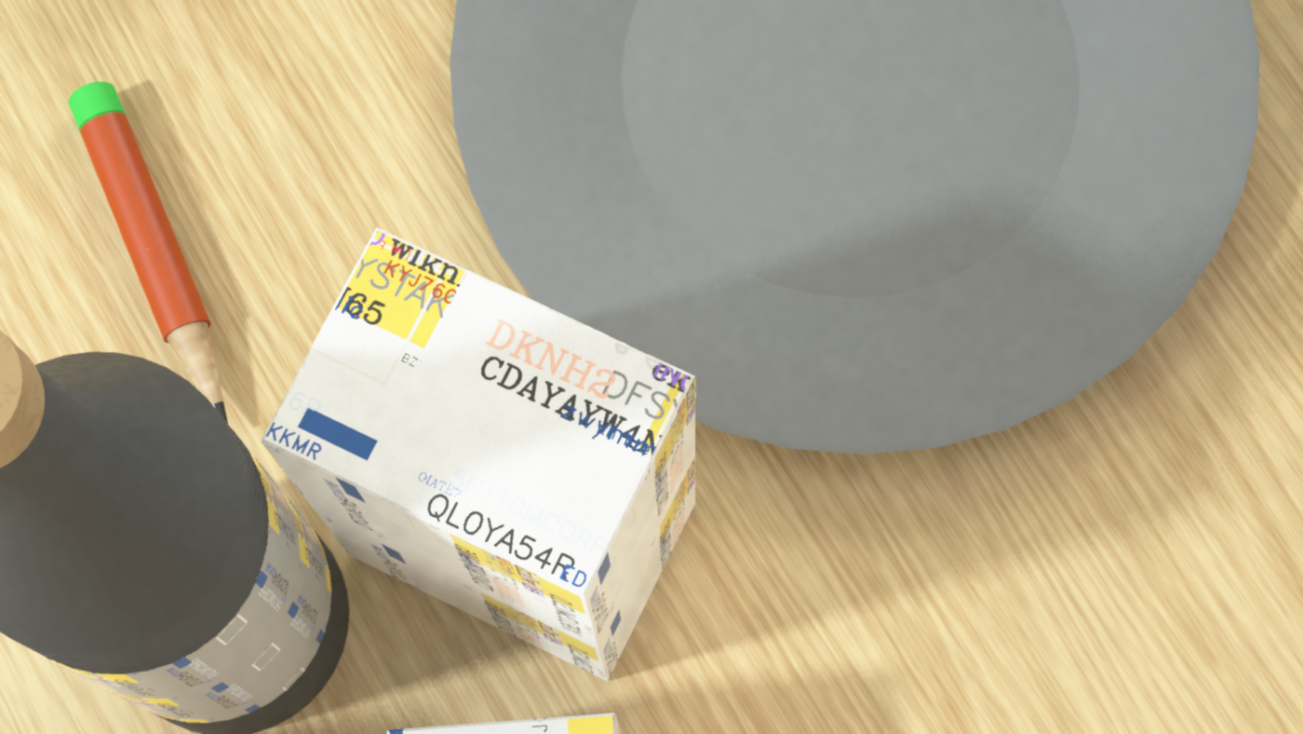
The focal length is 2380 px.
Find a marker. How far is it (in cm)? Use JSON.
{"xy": [147, 233], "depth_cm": 78.1}
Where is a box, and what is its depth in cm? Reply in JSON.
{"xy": [491, 451], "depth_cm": 60.8}
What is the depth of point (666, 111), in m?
0.802
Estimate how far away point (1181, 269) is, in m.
0.768
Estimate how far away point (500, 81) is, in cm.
79.2
